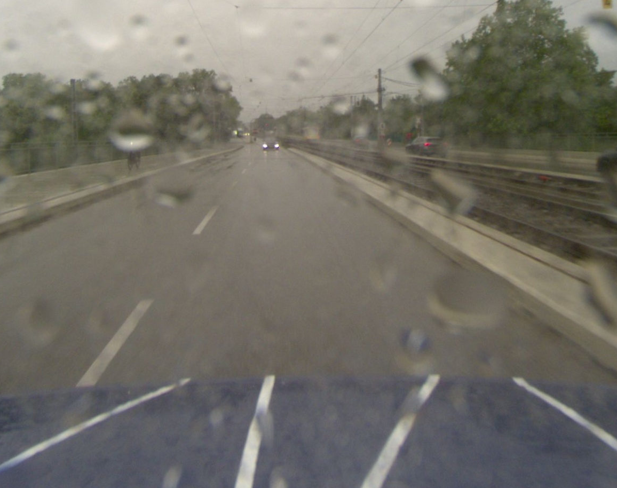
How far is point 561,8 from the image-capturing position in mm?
42912

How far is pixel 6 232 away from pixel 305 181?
9788mm

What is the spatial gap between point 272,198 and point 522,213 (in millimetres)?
5712

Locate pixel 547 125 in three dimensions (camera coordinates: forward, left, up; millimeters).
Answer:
(42620, -20555, 10302)

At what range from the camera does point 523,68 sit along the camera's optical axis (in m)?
41.9

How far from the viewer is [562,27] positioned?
44.2 meters

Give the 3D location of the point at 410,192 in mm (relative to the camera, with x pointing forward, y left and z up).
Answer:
(12863, -2606, 1374)

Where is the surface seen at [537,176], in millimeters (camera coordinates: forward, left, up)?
(16416, -7395, 2259)

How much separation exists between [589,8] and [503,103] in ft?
99.0

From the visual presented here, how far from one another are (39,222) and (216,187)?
6.36 meters

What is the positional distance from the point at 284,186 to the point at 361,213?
574 cm

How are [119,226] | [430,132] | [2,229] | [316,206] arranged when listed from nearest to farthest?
[2,229]
[119,226]
[316,206]
[430,132]

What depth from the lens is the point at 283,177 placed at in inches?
711

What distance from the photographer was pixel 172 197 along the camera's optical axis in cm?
1284

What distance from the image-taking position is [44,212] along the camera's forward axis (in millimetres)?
9623

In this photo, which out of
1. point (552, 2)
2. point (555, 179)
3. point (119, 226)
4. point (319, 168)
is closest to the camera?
point (119, 226)

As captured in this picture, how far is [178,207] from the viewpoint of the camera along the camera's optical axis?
11.0 m

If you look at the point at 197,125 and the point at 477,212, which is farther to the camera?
the point at 197,125

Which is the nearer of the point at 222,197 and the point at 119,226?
the point at 119,226

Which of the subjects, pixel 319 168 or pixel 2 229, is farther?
pixel 319 168

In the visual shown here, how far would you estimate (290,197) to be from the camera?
40.8 feet

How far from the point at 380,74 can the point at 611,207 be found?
190ft

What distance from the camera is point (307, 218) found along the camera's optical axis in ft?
31.1
